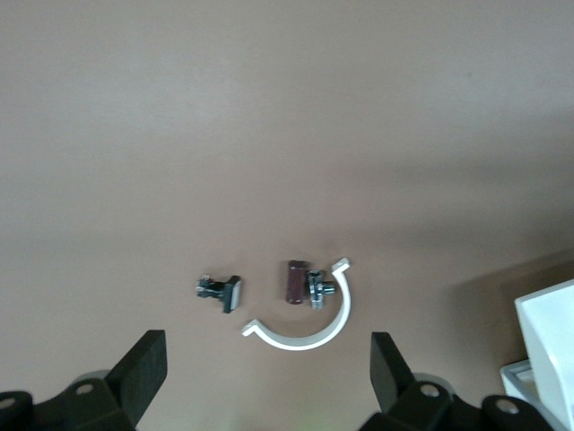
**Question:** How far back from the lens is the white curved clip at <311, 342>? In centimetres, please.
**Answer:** Roughly 54.9 centimetres.

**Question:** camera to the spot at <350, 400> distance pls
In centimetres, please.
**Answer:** Around 59.6 centimetres.

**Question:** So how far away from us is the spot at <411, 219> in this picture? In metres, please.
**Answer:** 0.515 metres or so.

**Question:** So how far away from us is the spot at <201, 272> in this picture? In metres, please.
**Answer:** Close to 0.542 metres.

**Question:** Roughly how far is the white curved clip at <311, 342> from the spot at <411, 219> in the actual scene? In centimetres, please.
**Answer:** Approximately 24.5 centimetres.

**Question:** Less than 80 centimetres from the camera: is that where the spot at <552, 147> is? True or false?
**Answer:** true

